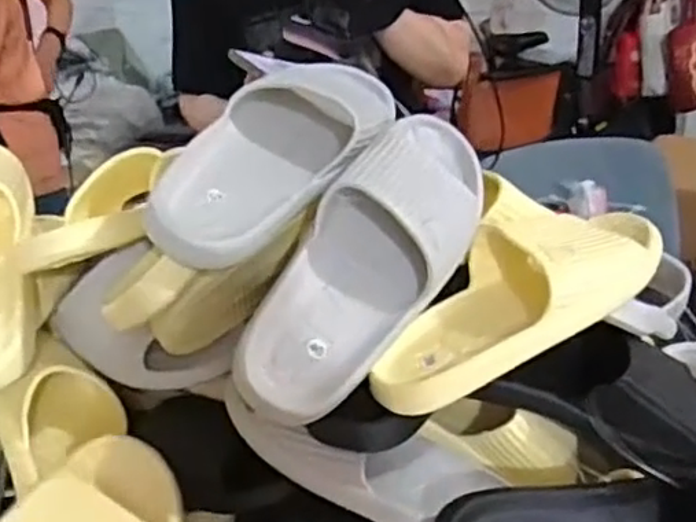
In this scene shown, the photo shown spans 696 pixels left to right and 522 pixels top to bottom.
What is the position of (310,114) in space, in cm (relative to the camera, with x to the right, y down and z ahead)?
(-2.9, -11.4, 62.6)

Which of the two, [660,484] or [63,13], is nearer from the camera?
[660,484]

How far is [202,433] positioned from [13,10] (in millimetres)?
1176

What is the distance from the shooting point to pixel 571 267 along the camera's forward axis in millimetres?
549

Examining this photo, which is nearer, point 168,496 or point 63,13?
point 168,496

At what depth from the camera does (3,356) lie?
57.1 cm

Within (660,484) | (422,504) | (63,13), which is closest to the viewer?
(660,484)

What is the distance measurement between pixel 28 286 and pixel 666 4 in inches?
98.72

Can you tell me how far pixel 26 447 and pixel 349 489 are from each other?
0.241m

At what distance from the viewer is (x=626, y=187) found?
5.642ft

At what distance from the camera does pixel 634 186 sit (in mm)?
1705

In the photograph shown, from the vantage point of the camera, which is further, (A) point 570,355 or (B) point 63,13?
(B) point 63,13

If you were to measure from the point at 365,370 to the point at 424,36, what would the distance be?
749 millimetres

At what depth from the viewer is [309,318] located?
55.3cm

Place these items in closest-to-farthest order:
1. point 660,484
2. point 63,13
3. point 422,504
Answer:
point 660,484
point 422,504
point 63,13

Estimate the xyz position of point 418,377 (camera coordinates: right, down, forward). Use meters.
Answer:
(0.048, 0.080, 0.544)

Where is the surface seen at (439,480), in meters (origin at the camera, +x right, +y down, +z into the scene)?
(0.071, 0.168, 0.605)

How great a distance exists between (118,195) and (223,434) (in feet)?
0.793

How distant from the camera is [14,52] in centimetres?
151.4

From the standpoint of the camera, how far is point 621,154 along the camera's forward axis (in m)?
1.720

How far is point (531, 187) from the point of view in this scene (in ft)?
6.207

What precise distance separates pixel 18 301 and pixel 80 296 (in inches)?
2.78

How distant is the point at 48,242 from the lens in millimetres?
603
